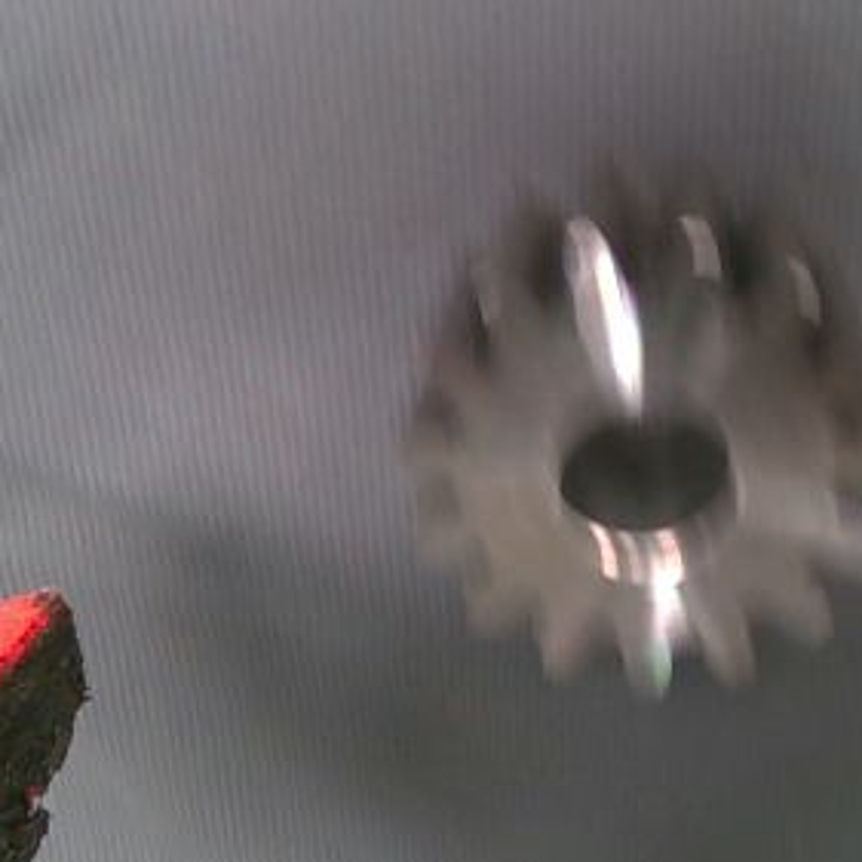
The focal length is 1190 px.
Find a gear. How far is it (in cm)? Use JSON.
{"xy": [651, 443], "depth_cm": 10.1}
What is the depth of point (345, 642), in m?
0.139
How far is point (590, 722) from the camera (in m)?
0.142
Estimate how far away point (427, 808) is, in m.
0.149
